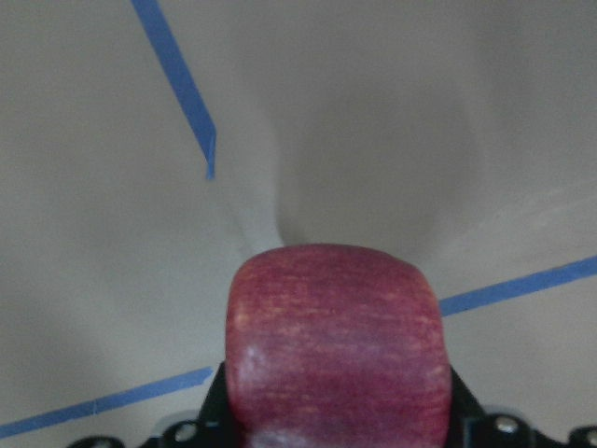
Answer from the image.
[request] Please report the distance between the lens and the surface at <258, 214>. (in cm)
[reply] About 19.9 centimetres from the camera.
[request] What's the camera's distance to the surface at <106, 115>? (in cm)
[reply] 18.6 centimetres.
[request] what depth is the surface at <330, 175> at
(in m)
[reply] Looks like 0.189 metres.
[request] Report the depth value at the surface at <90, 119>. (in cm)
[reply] I'd estimate 18.8 centimetres.
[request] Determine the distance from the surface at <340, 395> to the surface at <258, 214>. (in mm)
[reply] The distance is about 99 millimetres.
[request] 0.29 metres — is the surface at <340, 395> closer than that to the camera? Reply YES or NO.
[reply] YES
